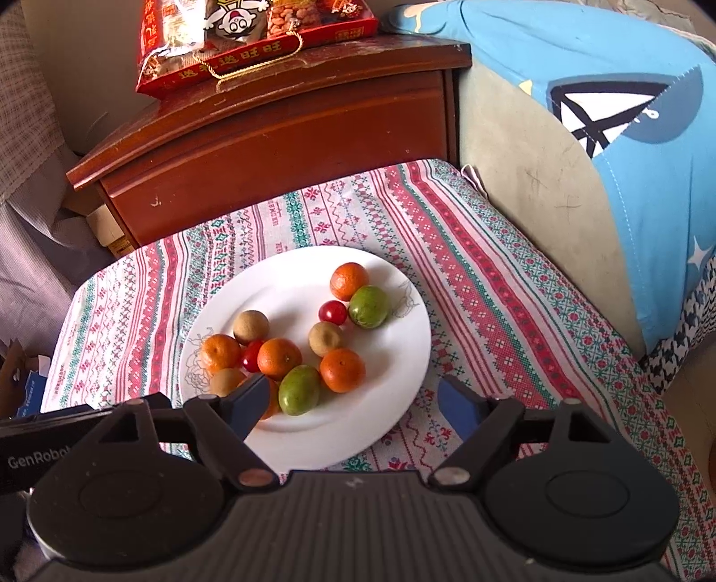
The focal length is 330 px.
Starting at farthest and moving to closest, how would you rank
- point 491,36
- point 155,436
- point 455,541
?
point 491,36, point 155,436, point 455,541

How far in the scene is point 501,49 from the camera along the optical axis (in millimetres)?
218

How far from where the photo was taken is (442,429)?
201 millimetres

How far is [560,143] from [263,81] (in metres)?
0.28

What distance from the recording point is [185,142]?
0.30 m

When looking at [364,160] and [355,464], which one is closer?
[355,464]

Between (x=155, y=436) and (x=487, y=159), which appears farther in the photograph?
(x=487, y=159)

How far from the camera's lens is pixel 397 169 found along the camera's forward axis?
37.9 cm

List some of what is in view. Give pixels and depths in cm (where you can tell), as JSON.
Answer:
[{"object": "dark wooden cabinet", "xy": [278, 134], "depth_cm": 32.8}, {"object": "blue cushion", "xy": [627, 112]}, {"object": "white plate", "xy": [394, 349], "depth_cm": 23.5}, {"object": "red snack gift pack", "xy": [251, 40], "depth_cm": 37.8}]

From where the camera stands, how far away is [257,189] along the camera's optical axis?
0.37 meters

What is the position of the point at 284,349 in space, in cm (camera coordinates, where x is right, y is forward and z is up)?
(-4.8, 22.8, -3.4)

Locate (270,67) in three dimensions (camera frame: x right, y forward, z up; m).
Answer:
(-0.101, 0.322, 0.283)

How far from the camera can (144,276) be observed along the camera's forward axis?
35.8 centimetres

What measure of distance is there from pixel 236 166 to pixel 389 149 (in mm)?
182

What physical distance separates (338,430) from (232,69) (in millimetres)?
544

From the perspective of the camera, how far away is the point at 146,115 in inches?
13.64

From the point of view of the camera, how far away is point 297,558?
37 mm

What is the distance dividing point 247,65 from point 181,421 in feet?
1.81
